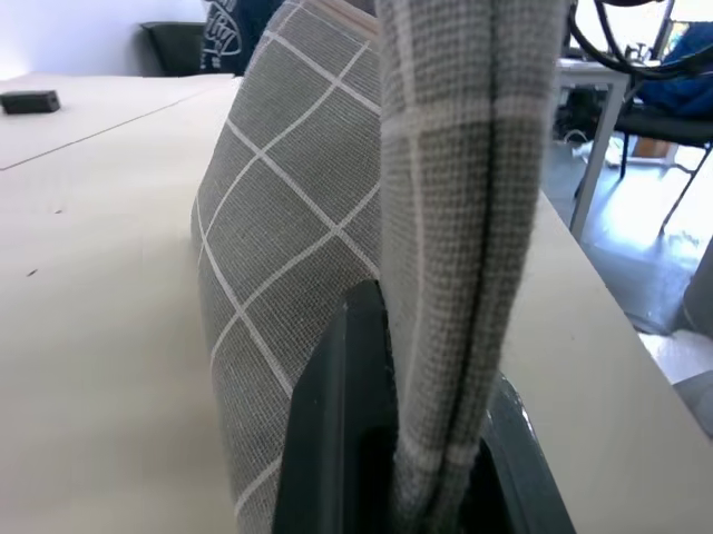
Operator: Depth of point <305, 329> from the viewer, in inches?
Robot: About 4.2 inches
Operator: the depth at point <48, 96>, in inches?
Robot: About 19.1 inches
Operator: Looking at this photo, what's the depth of point <241, 385>, in inches?
Robot: About 4.3 inches
Operator: nearer the camera? point <292, 195> or point <390, 382>
Robot: Point <390, 382>
Operator: Roughly how far is point <305, 329> from point <390, 382> in the actual scene, in inches?
Robot: About 1.8 inches
Operator: Looking at this photo, what's the depth of point <274, 241>, in inches?
Robot: About 4.9 inches
